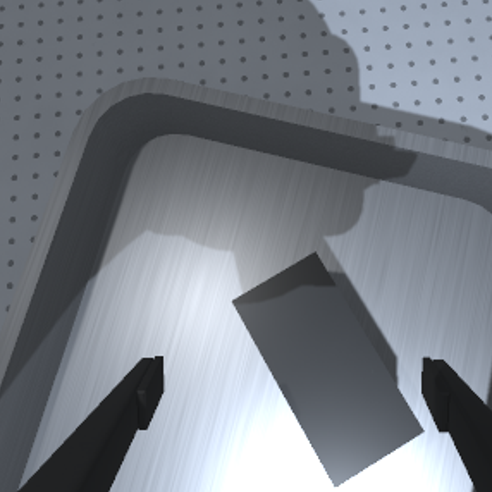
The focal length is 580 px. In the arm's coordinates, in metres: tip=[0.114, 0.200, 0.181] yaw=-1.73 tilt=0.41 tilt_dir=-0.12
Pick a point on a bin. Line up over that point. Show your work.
Bin: at (215, 227)
Going straight down, the gripper lands at: (296, 359)
Error right in the image: about -0.043 m
Error up in the image: about 0.066 m
Image right, in the arm's axes = (cos(yaw), sin(yaw)) = (cos(-1.73), sin(-1.73)) = (-0.159, -0.987)
Image up, in the arm's axes = (-sin(yaw), cos(yaw)) = (0.987, -0.159)
Move = error right * image right + error up * image up = -0.043 * (-0.159, -0.987) + 0.066 * (0.987, -0.159) = (0.072, 0.032) m
Goal = tip + move = (0.114, 0.200) + (0.072, 0.032) = (0.186, 0.232) m
Distance to move = sqrt(0.072^2 + 0.032^2) = 0.079 m
Already lined up (within 0.02 m)? 0.079 >= 0.02, so no
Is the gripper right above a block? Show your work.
Block: at (327, 369)
Going straight down, the gripper lands at: (296, 359)
Error right in the image: about 0.013 m
Error up in the image: about -0.003 m
Image right, in the arm's axes = (cos(yaw), sin(yaw)) = (cos(-1.73), sin(-1.73)) = (-0.159, -0.987)
Image up, in the arm's axes = (-sin(yaw), cos(yaw)) = (0.987, -0.159)
Move = error right * image right + error up * image up = 0.013 * (-0.159, -0.987) + (-0.003) * (0.987, -0.159) = (-0.005, -0.012) m
Goal = tip + move = (0.114, 0.200) + (-0.005, -0.012) = (0.109, 0.188) m
Distance to move = sqrt((-0.005)^2 + (-0.012)^2) = 0.013 m
Lined up (within 0.02 m)? 0.013 < 0.02, so yes
